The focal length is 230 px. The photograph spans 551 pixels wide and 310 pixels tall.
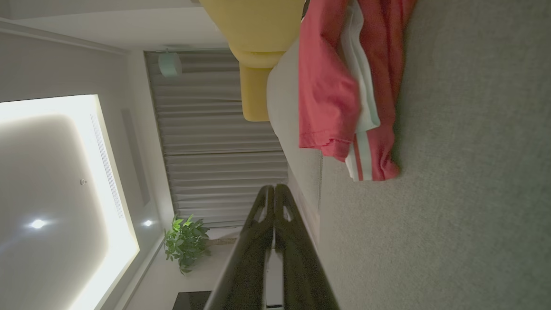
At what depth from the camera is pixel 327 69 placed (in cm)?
18.1

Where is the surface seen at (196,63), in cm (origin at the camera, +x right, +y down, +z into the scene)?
(-118.6, -136.2, 357.3)

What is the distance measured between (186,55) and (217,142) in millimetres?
1366

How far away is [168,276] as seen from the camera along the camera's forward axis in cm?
318.8

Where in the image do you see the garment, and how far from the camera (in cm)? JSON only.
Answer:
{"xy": [343, 82], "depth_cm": 18.2}

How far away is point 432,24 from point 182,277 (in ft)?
12.44

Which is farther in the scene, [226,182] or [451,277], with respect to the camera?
[226,182]

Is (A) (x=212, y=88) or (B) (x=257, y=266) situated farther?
(A) (x=212, y=88)

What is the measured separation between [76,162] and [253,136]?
2354mm

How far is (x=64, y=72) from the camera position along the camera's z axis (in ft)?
7.58

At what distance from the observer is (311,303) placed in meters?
0.05

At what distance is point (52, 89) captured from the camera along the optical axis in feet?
7.06

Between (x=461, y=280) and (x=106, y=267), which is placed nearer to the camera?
(x=461, y=280)

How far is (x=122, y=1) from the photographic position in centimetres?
158.4

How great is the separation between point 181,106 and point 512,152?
13.244 ft

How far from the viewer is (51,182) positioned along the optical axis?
2128 mm

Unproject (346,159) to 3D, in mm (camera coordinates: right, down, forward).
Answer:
(61, 4, 202)

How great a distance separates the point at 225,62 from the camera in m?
3.60
